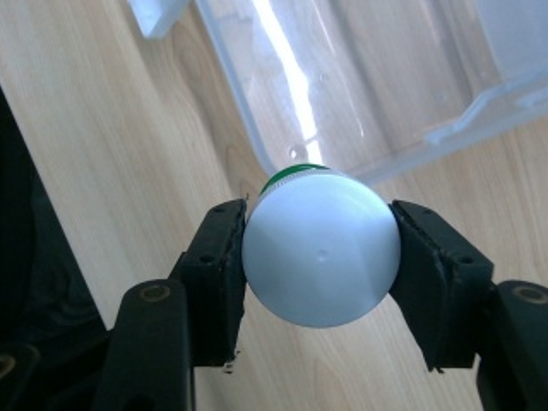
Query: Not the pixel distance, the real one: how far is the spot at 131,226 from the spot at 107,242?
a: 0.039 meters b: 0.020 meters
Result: b
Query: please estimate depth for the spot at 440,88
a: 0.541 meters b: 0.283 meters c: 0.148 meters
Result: b
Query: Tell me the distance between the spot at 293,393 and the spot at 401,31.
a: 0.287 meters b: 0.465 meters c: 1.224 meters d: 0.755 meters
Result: a
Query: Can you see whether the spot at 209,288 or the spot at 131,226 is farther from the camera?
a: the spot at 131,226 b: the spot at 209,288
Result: a
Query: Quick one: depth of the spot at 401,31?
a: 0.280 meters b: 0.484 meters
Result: a
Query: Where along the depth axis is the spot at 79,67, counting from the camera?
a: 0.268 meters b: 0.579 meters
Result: a
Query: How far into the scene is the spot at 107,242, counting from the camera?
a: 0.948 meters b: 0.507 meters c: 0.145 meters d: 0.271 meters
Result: d
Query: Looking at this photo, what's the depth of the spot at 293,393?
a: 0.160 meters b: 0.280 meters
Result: b
